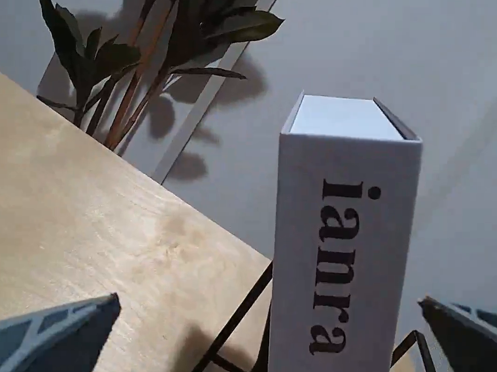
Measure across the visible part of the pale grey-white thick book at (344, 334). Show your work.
True size ≈ 4.5 cm
Endpoints: (270, 330), (394, 338)
Apparent size = √((394 - 270)² + (338 - 330)²) = 124 px
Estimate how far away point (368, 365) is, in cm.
16.5
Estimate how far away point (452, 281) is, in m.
1.412
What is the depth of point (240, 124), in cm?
160.5
